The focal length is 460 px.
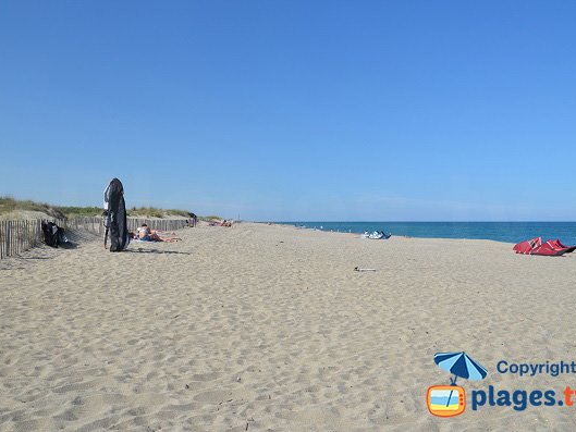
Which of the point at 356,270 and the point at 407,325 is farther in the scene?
the point at 356,270

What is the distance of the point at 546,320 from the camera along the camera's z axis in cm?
713

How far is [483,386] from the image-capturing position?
14.5 feet

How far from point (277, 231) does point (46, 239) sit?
29.9 m

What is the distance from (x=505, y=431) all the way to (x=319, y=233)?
40.9 meters

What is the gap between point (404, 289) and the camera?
9.45 metres

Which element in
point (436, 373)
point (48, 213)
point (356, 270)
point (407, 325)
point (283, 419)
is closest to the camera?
point (283, 419)

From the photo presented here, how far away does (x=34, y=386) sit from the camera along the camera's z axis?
155 inches

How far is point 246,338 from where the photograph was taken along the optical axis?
5.68 metres

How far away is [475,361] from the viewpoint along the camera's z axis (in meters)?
5.11

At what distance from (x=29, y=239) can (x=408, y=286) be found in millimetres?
10485

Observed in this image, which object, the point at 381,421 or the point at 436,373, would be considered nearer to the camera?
the point at 381,421

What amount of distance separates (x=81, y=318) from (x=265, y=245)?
14.1m

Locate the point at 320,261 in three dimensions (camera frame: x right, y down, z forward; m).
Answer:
(1.01, 1.42, 14.22)

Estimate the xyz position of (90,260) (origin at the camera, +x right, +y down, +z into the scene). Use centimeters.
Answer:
(-501, 114, 1173)

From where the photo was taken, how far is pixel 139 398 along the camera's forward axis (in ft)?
12.6

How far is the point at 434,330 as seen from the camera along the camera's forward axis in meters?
6.31

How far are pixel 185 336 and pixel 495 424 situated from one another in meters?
3.55

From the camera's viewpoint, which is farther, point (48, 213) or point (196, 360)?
point (48, 213)

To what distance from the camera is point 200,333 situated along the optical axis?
584 centimetres

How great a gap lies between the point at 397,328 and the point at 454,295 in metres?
3.14

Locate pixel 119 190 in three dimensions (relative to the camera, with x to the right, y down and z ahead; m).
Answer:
(-5.31, -0.78, 14.50)

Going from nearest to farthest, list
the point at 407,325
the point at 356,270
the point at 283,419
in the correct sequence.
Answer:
the point at 283,419, the point at 407,325, the point at 356,270
